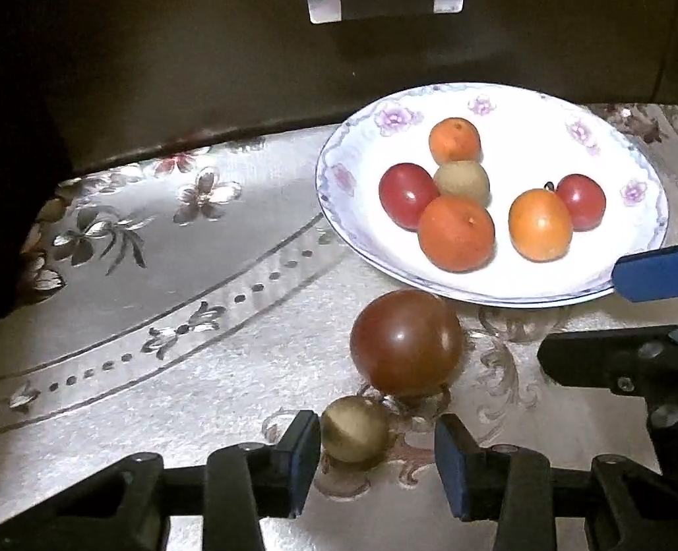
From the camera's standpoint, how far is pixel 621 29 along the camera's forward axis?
275mm

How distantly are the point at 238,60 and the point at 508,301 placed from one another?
212 millimetres

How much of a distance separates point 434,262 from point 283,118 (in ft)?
0.517

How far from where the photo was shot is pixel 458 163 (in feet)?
0.782

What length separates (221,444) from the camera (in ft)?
0.593

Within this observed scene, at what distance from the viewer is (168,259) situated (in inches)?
10.00

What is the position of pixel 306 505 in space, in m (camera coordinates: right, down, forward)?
(-0.013, 0.082, 0.161)

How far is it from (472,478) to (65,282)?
9.65 inches

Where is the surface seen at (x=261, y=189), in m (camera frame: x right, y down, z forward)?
(-0.046, -0.051, 0.284)

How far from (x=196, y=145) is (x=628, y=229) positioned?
0.269 metres

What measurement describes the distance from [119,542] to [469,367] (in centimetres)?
16.0

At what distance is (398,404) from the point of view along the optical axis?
18.6 cm

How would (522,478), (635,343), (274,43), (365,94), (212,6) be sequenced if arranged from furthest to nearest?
(365,94), (274,43), (212,6), (635,343), (522,478)

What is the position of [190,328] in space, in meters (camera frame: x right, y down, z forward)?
(-0.070, 0.024, 0.221)

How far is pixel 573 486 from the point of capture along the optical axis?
0.279 ft

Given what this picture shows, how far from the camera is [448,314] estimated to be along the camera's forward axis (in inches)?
6.85

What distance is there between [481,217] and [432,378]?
78 millimetres

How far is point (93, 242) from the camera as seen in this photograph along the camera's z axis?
0.270 meters

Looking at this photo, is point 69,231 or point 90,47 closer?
point 90,47

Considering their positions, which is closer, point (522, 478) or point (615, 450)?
point (522, 478)

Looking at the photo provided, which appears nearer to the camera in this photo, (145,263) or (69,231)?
(145,263)

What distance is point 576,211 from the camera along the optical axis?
0.724ft

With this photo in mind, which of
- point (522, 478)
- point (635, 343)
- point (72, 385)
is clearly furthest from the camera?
point (72, 385)
